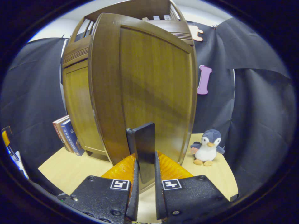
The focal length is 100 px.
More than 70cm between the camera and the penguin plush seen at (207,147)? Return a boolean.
False
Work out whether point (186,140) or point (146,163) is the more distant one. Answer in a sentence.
That's point (186,140).
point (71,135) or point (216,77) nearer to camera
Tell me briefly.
Should be point (71,135).
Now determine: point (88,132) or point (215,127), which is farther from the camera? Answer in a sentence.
My answer is point (215,127).
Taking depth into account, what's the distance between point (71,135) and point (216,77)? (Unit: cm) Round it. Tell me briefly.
approx 121cm
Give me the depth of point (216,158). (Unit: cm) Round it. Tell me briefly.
46cm or so.
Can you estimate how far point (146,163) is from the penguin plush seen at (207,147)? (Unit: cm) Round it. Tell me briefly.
Roughly 42cm in a straight line.
